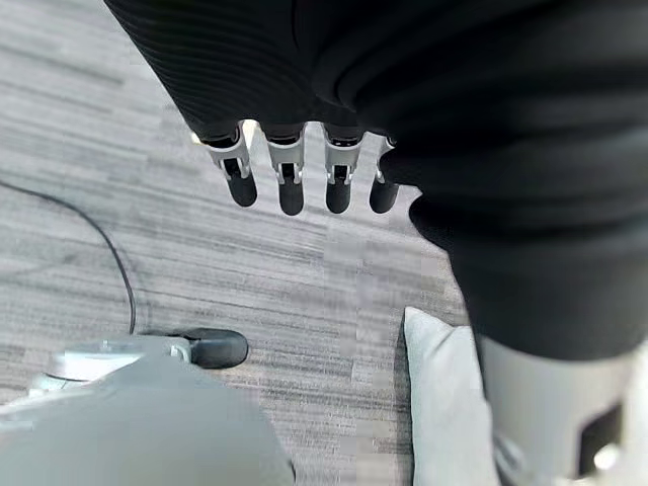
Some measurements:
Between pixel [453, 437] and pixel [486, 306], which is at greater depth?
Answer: My answer is pixel [453, 437].
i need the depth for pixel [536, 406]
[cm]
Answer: About 6.5 centimetres.
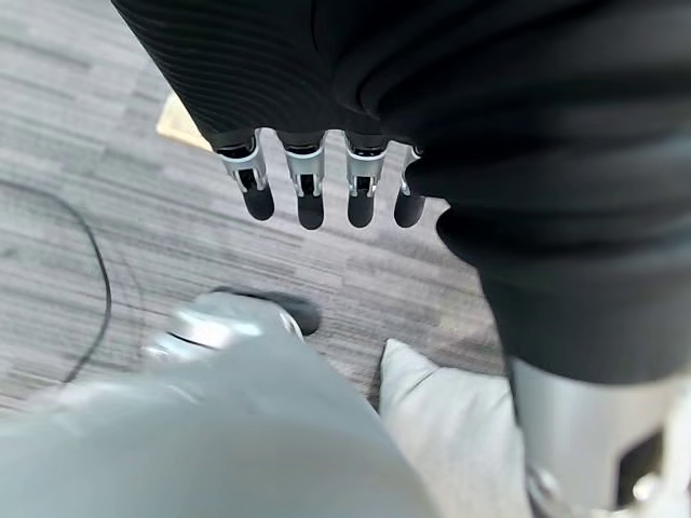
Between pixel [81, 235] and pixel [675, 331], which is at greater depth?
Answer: My answer is pixel [81, 235].
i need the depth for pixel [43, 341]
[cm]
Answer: About 48.0 centimetres.
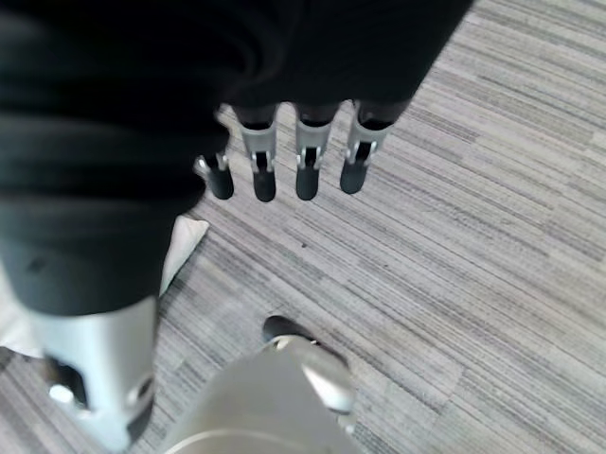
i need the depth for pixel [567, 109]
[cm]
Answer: About 59.3 centimetres.
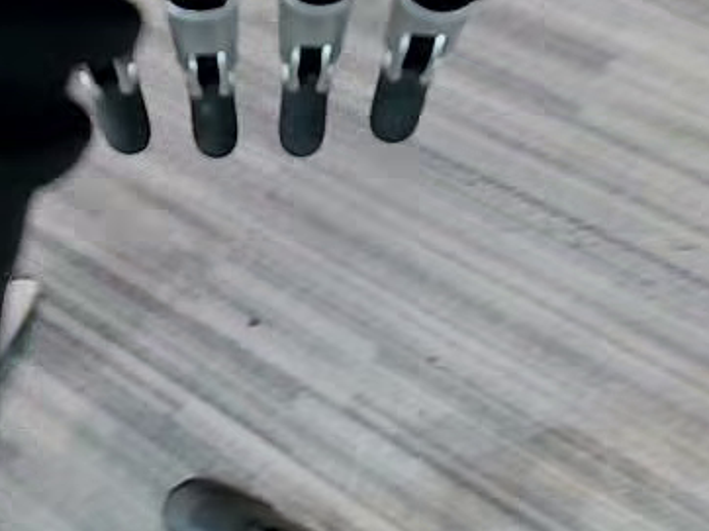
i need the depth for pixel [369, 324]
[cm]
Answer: About 56.3 centimetres.
